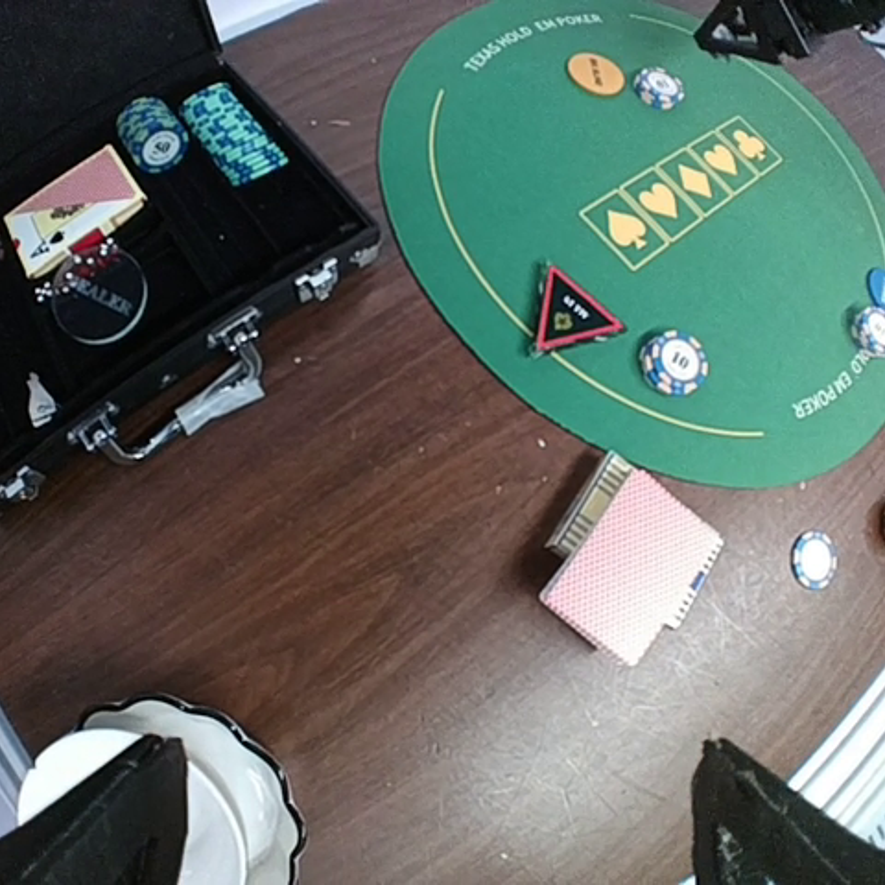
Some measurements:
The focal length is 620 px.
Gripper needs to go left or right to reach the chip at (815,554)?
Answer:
right
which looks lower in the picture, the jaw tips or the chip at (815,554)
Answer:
the jaw tips
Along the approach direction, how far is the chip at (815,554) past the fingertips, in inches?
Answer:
about 9.7 in
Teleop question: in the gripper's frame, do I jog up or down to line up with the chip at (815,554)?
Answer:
down
